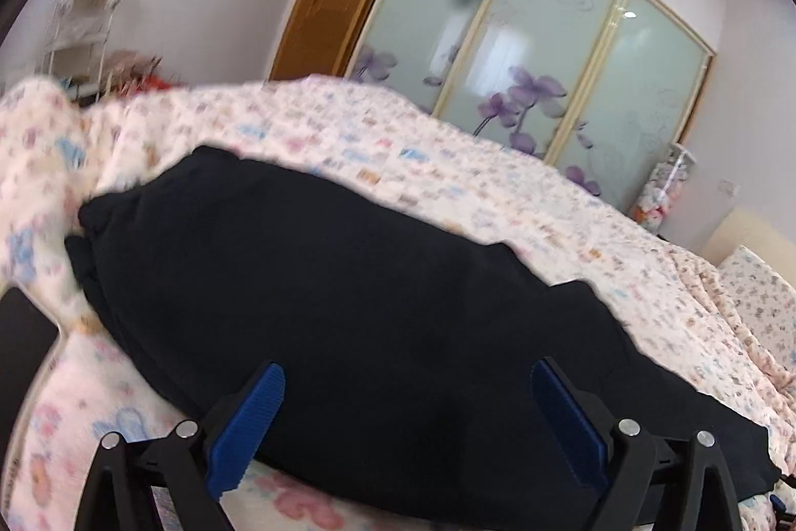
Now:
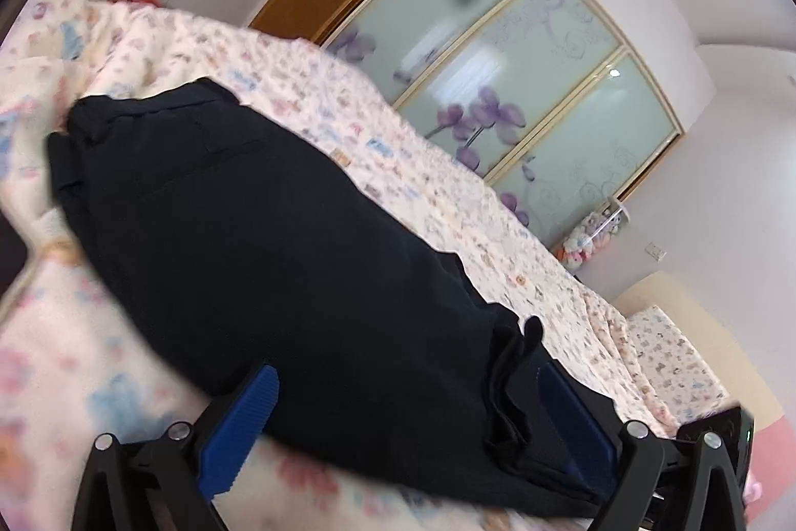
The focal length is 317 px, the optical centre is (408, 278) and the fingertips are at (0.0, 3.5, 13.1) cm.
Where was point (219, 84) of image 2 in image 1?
[217, 147]
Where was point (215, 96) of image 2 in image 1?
[212, 159]
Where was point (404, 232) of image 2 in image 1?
[439, 235]
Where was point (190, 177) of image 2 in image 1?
[187, 241]
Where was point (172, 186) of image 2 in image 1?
[171, 254]
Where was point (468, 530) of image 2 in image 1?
out of view
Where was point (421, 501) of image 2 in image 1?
out of view
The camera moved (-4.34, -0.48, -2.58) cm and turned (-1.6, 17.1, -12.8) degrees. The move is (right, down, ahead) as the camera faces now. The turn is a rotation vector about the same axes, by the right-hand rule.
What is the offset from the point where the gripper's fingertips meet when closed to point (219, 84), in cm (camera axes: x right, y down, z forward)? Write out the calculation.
In image 1: (217, 147)
Lens distortion: too large to triangulate
Depth by eye ~ 19.9 cm
Right of the camera ~ -16.4 cm
Down from the camera ~ -16.7 cm
From the fingertips = (right, down, depth) - fingertips = (-16.4, -16.7, 19.9) - (0.0, 3.5, 13.1) = (-16.4, -20.2, 6.8) cm
Would the fingertips close on that exact spot? no
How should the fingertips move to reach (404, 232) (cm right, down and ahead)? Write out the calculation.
In image 1: (439, 235)
Lens distortion: small
Without the rotation = (439, 235) rotated by (1.6, -17.1, 12.8) degrees = (354, 223)
Disparity in x = 354 - 404 = -50 px
Pixels from centre = 354 - 408 = -54 px
Depth = (focal length * move right - pixels from centre * move ahead) / disparity = (317 * (-4.34) - (-54) * (-2.58)) / (-50) = (-1375.78 - 139.32) / (-50) = -1515.1 / (-50) = 30.3 cm
Right of the camera = (x - centre x) * depth / focal length = (404 - 408) * 30.3 / 317 = -0.4 cm
Down from the camera = (y - centre y) * depth / focal length = (232 - 278) * 30.3 / 317 = -4.4 cm
From the fingertips = (right, down, depth) - fingertips = (-0.4, -4.4, 30.3) - (0.0, 3.5, 13.1) = (-0.4, -7.9, 17.2) cm
Would the fingertips close on that exact spot? no
